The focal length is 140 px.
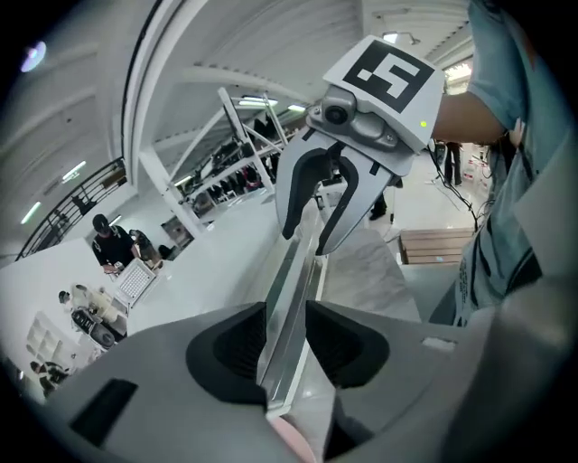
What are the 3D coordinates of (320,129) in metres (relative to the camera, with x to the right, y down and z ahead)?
(0.029, -0.094, 0.104)

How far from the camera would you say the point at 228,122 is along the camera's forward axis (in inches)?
39.08

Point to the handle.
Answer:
[298,271]

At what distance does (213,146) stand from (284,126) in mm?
4690

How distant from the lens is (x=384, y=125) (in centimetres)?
7.8

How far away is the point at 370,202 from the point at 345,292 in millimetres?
300

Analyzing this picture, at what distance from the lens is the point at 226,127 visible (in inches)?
43.48

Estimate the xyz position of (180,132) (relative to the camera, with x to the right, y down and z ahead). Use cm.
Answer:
(-241.5, -225.3, 214.4)

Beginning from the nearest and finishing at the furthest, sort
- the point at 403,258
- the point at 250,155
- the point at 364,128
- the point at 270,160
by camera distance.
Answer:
the point at 364,128
the point at 250,155
the point at 403,258
the point at 270,160

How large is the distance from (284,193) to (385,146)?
0.321 feet

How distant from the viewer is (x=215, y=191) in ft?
7.759

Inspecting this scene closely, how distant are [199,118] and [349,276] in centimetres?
377.4

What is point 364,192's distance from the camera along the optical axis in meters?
0.101

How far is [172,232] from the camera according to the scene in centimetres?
451.9

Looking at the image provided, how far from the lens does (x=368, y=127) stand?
82 mm

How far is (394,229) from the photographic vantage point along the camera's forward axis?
5.175ft

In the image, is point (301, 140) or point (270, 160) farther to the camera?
point (270, 160)

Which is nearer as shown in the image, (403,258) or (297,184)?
(297,184)
